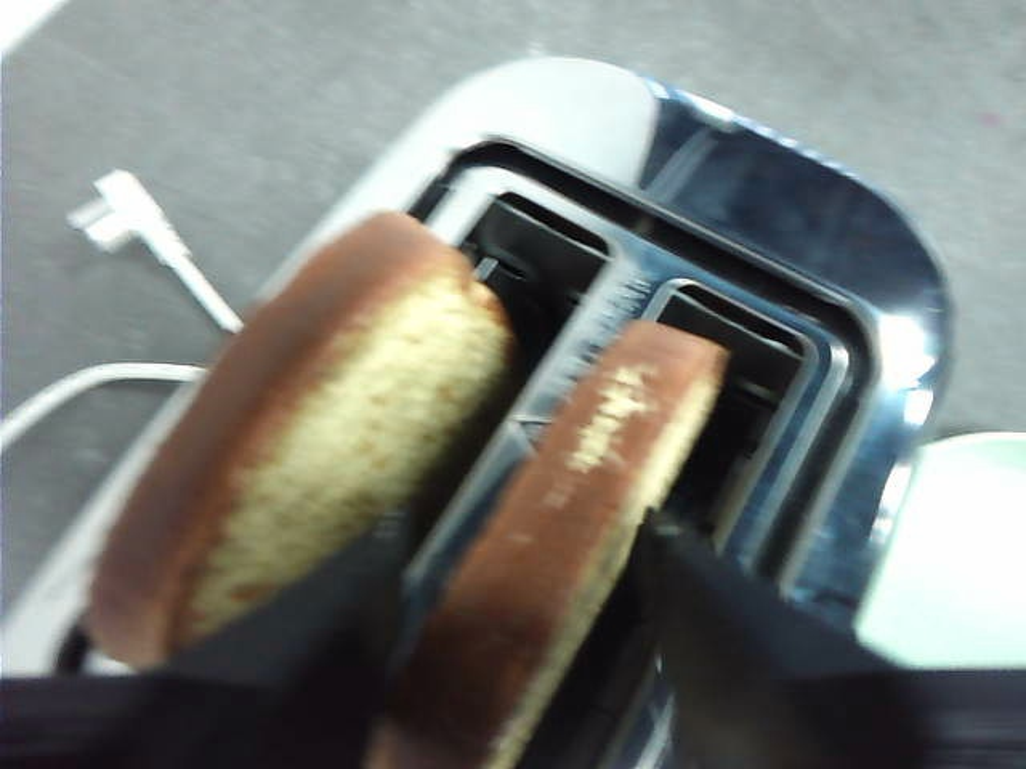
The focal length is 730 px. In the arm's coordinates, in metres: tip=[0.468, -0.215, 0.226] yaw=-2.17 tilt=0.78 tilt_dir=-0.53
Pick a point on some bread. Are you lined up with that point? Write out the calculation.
Bread: at (553, 547)
Going straight down, the gripper lands at: (524, 532)
Gap right in the picture: about 0.006 m
Gap up in the picture: about -0.005 m
Picture right, in the arm's axes = (cos(yaw), sin(yaw)) = (cos(-2.17), sin(-2.17)) = (-0.564, -0.826)
Picture up, in the arm's axes = (-sin(yaw), cos(yaw)) = (0.826, -0.564)
Move = gap right * picture right + gap up * picture up = 0.006 * (-0.564, -0.826) + (-0.005) * (0.826, -0.564) = (-0.008, -0.002) m
Target = tip + move = (0.468, -0.215) + (-0.008, -0.002) = (0.460, -0.217) m
Distance to move = sqrt((-0.008)^2 + (-0.002)^2) = 0.008 m
Lined up (within 0.02 m)? 0.008 < 0.02, so yes
